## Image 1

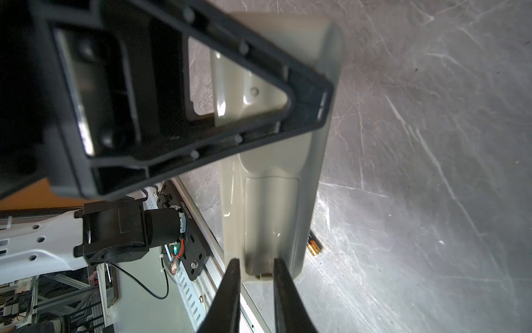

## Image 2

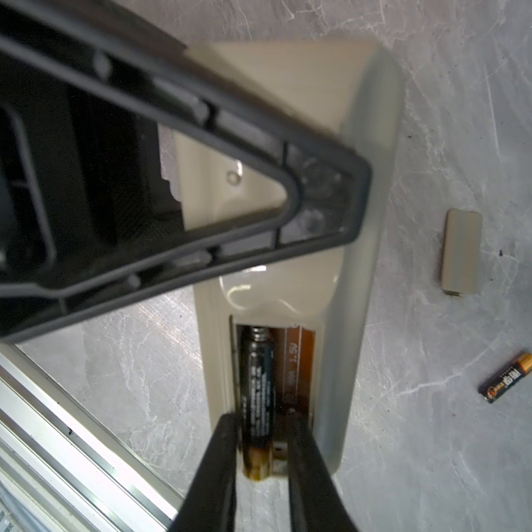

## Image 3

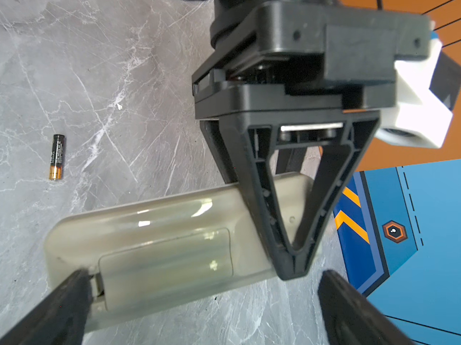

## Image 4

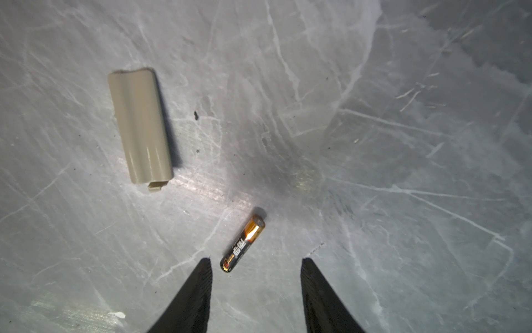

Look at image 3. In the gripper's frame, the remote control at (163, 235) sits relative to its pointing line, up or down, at 0.3 inches up.
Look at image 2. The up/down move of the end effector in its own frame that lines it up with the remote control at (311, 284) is 2.0 inches up.
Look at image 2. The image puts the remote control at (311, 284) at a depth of 2.8 inches.
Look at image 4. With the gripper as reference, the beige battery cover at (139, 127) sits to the left.
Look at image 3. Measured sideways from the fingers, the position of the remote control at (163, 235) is 0.7 inches to the left.
